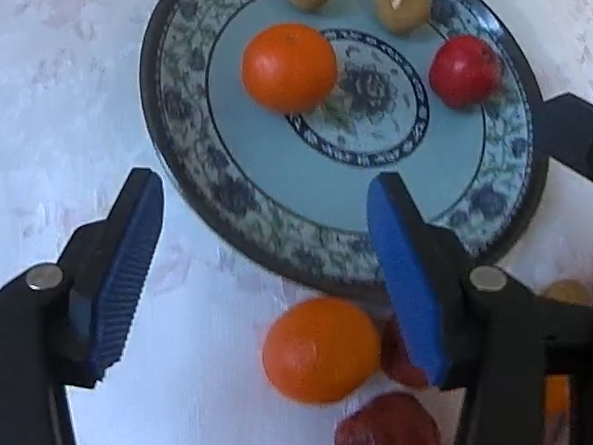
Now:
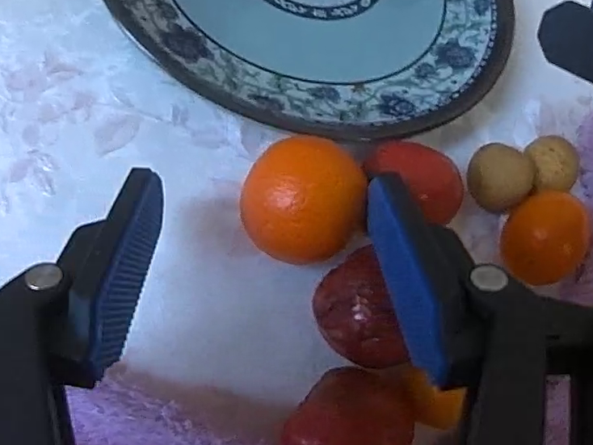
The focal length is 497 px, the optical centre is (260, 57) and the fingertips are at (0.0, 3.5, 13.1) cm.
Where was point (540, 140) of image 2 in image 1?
[558, 282]
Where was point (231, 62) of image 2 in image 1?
[277, 215]
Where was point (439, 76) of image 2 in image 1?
[470, 225]
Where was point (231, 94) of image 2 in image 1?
[276, 252]
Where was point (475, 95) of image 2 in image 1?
[503, 247]
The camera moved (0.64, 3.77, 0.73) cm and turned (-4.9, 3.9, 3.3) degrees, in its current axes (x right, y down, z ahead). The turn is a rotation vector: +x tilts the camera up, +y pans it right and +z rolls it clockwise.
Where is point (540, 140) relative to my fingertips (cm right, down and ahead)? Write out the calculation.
In image 1: (558, 282)
Lens distortion: too large to triangulate
Depth by eye ~ 15.9 cm
Right of the camera ~ 10.3 cm
Down from the camera ~ 3.0 cm
From the fingertips = (right, down, depth) - fingertips = (10.3, 3.0, 15.9) - (0.0, 3.5, 13.1) = (10.3, -0.5, 2.8) cm
Between the fingers? no
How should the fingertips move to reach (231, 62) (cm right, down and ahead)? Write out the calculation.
In image 1: (277, 215)
Lens distortion: small
With the camera's turn undone = (277, 215) rotated by (4.9, -3.9, -3.3) degrees = (251, 169)
Parallax in y = 169 - 62 = 107 px
Pixels from centre = 169 - 57 = 112 px
Depth = (focal length * move down - pixels from centre * move ahead) / parallax = (497 * 3.77 - 112 * 0.73) / 107 = (1873.69 - 81.76) / 107 = 1791.93 / 107 = 16.7 cm
Right of the camera = (x - centre x) * depth / focal length = (231 - 260) * 16.7 / 497 = -1.0 cm
Down from the camera = (y - centre y) * depth / focal length = (62 - 57) * 16.7 / 497 = 0.2 cm
From the fingertips = (right, down, depth) - fingertips = (-1.0, 0.2, 16.7) - (0.0, 3.5, 13.1) = (-1.0, -3.3, 3.6) cm
Between the fingers? no
